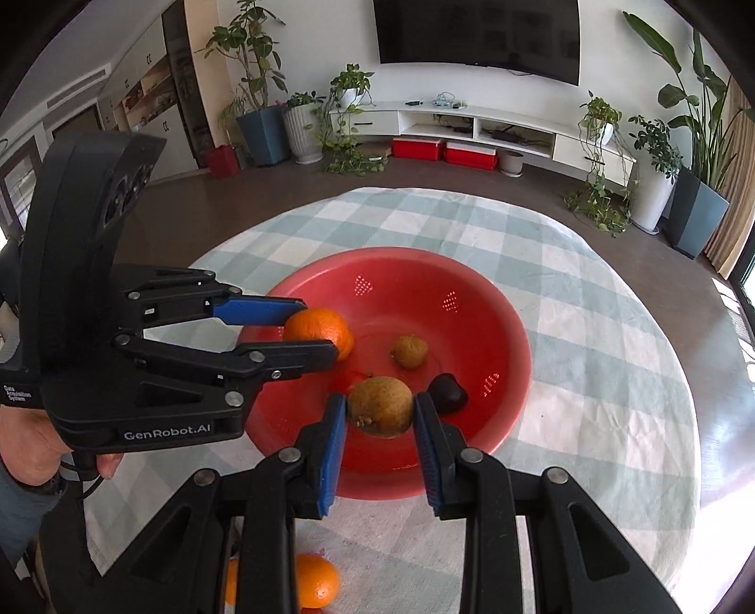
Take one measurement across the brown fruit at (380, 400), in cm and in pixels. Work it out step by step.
Physical size ≈ 2.5 cm
Edge pixels: (380, 376), (380, 436)
Size in the image = 436 − 376 = 60 px
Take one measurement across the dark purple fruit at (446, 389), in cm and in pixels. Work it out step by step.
Physical size ≈ 2.8 cm
Edge pixels: (439, 375), (456, 411)
Size in the image = √((456 − 439)² + (411 − 375)²) = 40 px
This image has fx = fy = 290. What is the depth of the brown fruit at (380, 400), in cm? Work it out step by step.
Depth = focal length × physical size ÷ size in the image = 290 × 2.5 ÷ 60 = 12.1 cm
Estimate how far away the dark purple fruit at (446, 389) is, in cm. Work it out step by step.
Depth = focal length × physical size ÷ size in the image = 290 × 2.8 ÷ 40 = 20.3 cm
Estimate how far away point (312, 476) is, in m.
0.073
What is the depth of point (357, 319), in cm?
25.8
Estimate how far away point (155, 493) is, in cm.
16.2
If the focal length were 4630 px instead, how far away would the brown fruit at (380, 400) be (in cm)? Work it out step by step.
Depth = focal length × physical size ÷ size in the image = 4630 × 2.5 ÷ 60 = 192.9 cm
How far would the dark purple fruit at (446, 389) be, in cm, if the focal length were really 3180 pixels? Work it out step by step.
Depth = focal length × physical size ÷ size in the image = 3180 × 2.8 ÷ 40 = 222.6 cm
